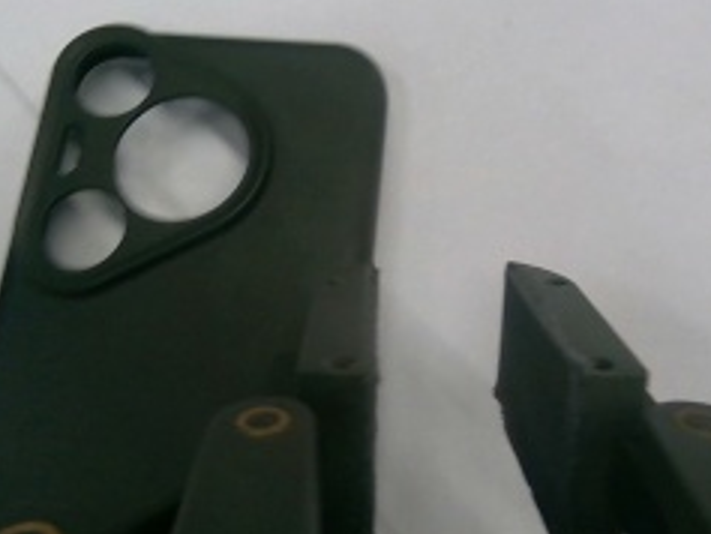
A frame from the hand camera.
The distance between the lens and the spot at <379, 139> is 15 centimeters.
The distance between the lens and the spot at <211, 178> is 15 centimeters.
The distance between the lens and the spot at <310, 223> is 14 centimeters.
The distance between the lens and the spot at <52, 271> is 14 centimeters.
